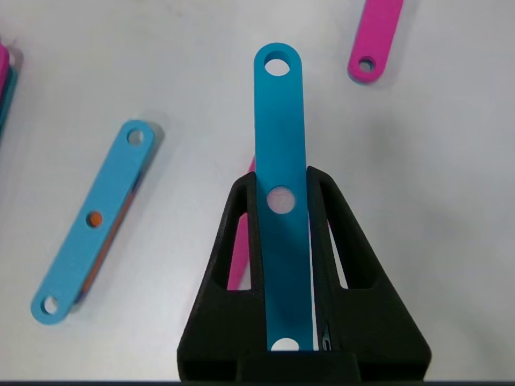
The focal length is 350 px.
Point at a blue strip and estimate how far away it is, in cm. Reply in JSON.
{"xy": [280, 133], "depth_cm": 13.0}
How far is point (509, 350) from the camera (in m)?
0.180
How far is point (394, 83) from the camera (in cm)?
20.1
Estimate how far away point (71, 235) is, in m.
0.187
